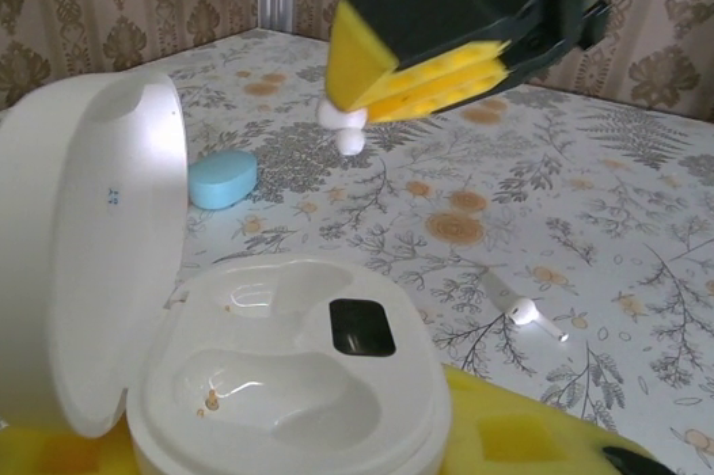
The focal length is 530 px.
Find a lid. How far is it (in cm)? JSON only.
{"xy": [45, 198], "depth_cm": 4.5}
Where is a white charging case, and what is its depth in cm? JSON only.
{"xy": [254, 384], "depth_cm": 6.2}
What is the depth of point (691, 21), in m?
0.558
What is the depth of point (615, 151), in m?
0.481
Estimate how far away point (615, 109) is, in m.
0.570
